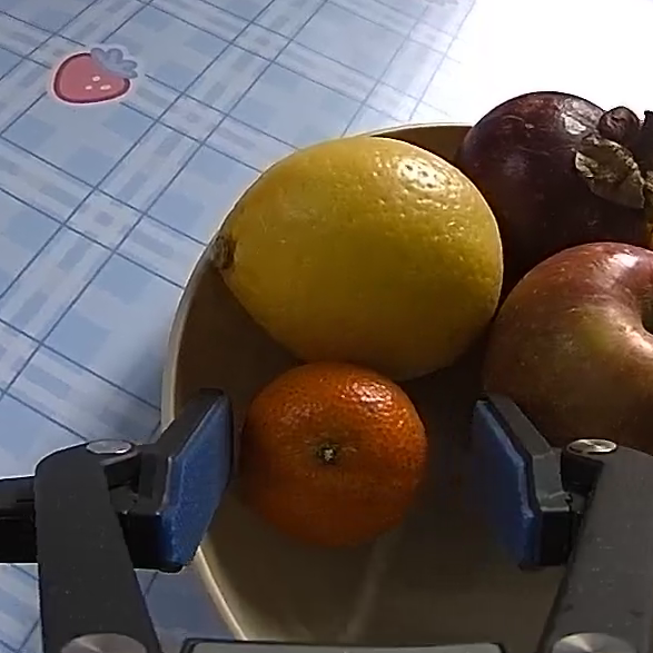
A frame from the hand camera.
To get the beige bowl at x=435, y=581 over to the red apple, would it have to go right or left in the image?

right

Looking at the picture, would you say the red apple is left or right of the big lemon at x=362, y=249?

right

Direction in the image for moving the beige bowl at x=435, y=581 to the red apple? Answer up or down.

up

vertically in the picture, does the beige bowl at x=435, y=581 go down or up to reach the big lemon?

up

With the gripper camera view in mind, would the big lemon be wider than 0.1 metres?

no

